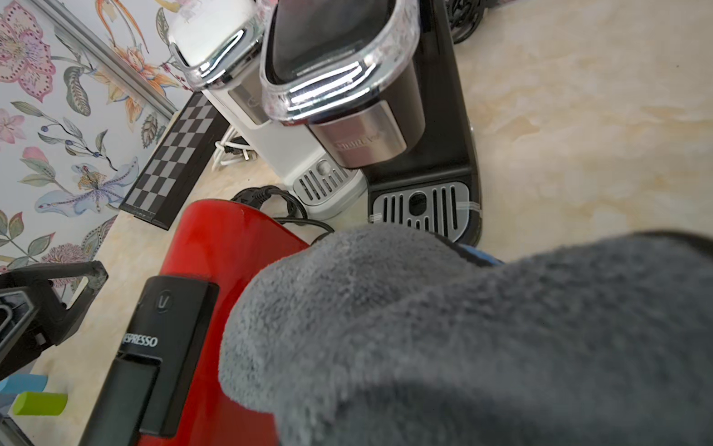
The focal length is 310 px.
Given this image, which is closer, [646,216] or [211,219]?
[211,219]

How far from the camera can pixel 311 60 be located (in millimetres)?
160

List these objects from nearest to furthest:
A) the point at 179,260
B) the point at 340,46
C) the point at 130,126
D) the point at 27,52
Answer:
the point at 340,46 < the point at 179,260 < the point at 27,52 < the point at 130,126

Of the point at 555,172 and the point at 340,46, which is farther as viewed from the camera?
the point at 555,172

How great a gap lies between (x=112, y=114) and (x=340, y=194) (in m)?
0.73

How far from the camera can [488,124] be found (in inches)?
14.83

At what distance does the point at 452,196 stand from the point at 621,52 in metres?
0.23

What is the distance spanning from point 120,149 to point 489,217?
2.882 feet

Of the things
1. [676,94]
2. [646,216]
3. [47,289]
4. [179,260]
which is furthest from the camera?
[676,94]

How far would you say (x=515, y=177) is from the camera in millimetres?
336

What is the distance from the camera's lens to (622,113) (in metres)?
0.32

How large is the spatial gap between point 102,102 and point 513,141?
902 mm

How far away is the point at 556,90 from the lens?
0.36 meters

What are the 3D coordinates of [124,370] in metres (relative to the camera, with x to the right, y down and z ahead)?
(-0.125, 0.074, 0.153)

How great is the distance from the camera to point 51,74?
23.85 inches

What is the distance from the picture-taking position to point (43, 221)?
0.60 m

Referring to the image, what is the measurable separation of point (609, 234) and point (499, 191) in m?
0.09

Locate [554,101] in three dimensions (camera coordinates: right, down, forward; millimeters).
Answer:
(215, -126, 357)

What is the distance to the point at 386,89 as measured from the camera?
0.522 ft

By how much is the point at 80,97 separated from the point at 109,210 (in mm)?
257

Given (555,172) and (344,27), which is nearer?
(344,27)

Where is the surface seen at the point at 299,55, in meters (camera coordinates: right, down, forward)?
(-0.032, -0.087, 0.165)

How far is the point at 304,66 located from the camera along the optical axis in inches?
6.36
